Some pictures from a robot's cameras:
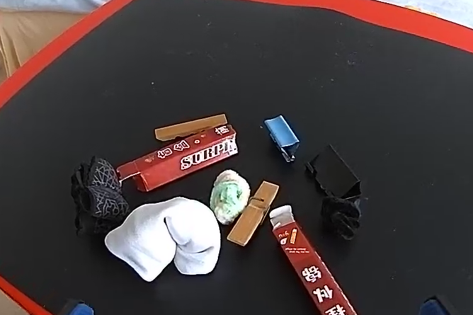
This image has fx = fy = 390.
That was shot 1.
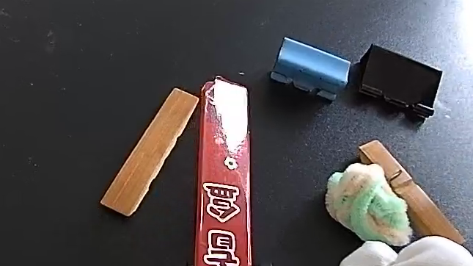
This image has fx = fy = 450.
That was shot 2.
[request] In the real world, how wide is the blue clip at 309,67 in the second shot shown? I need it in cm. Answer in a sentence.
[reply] The estimated width of the blue clip at 309,67 in the second shot shown is 2 centimeters.
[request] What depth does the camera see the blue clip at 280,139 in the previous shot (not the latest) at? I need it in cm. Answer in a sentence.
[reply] The blue clip at 280,139 in the previous shot (not the latest) is at a depth of 28 centimeters.
